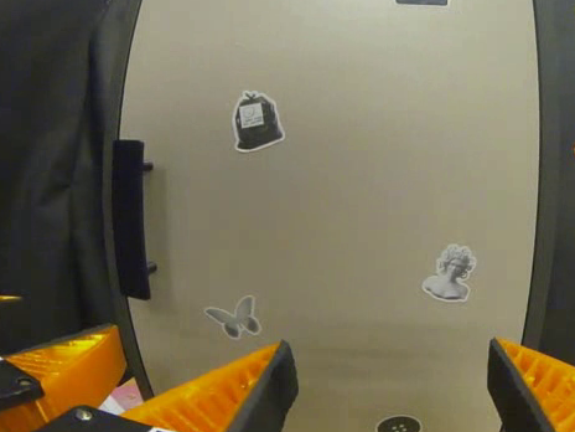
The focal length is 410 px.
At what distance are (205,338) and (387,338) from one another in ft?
0.524

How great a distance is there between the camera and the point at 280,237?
311 millimetres

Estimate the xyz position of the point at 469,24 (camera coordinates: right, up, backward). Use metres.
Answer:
(0.134, 0.168, -0.249)

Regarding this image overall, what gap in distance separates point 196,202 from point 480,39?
272 mm

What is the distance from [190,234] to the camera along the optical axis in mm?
331

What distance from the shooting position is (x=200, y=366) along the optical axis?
1.143 feet

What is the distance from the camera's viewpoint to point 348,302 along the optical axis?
1.001ft

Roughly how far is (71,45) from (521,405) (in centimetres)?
136.0

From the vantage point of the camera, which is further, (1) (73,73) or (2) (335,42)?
(1) (73,73)

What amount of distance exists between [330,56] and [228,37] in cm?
9.1

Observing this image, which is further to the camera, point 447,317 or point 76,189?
point 76,189

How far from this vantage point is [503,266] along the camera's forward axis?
0.269 metres

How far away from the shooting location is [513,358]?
0.421ft

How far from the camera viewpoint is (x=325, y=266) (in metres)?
0.306

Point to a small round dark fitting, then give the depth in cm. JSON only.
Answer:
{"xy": [399, 427], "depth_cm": 31.2}

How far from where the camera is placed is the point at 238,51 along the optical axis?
0.300m

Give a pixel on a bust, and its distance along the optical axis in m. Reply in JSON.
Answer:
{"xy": [450, 272], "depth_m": 0.281}

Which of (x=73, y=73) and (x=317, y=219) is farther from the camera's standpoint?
(x=73, y=73)

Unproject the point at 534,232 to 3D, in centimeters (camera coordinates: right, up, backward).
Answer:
(18.4, -1.9, -25.8)
